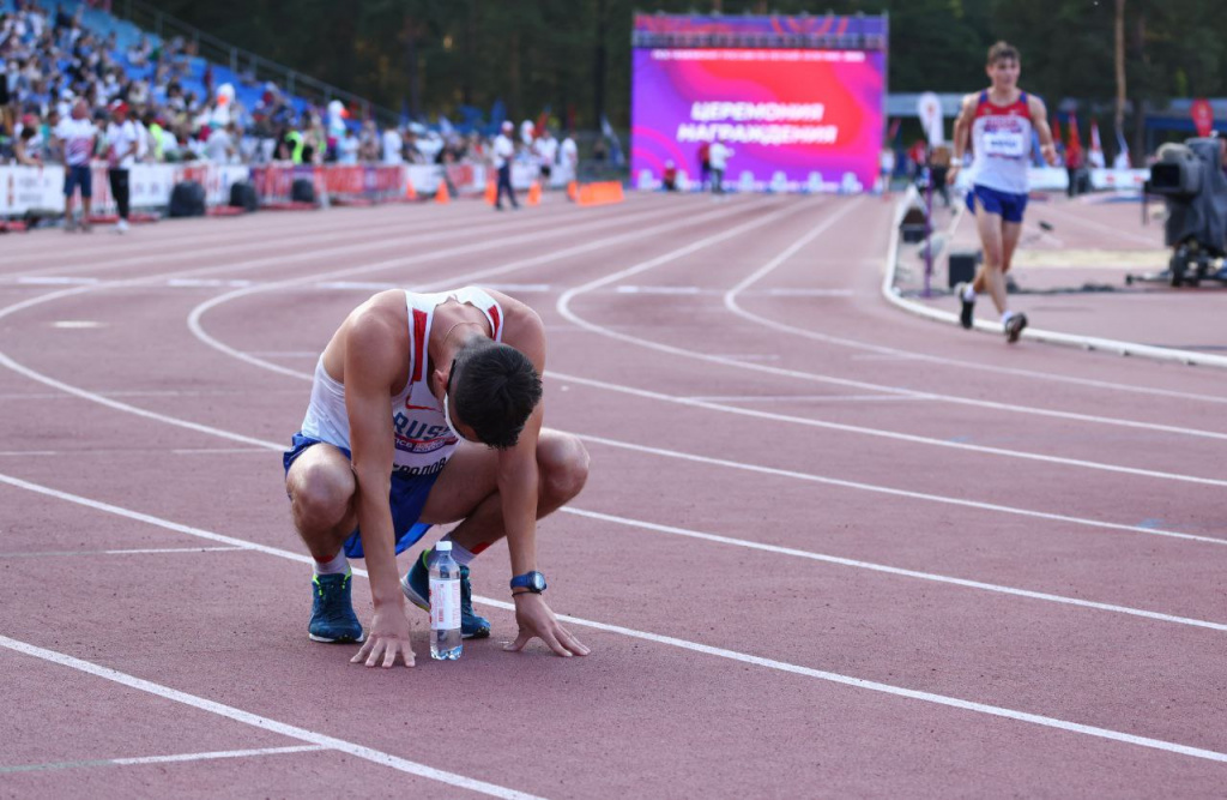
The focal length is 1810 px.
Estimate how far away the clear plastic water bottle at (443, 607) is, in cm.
562.9
